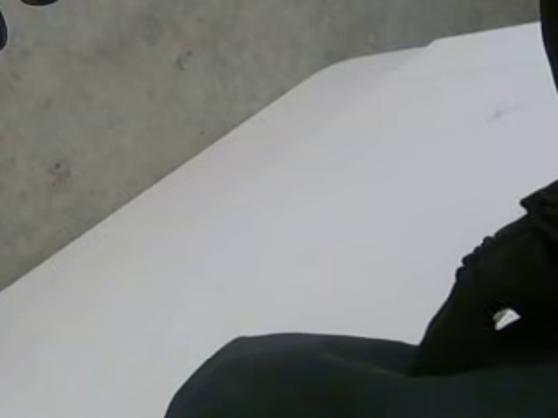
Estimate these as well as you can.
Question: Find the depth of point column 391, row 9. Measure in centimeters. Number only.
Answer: 112

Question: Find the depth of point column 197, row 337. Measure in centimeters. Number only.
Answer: 46

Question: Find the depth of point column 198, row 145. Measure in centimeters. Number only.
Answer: 87

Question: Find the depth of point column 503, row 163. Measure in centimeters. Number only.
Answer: 51

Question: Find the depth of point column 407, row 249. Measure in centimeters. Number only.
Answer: 46

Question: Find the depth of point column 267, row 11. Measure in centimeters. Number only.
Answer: 94

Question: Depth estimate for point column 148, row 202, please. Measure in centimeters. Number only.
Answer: 77

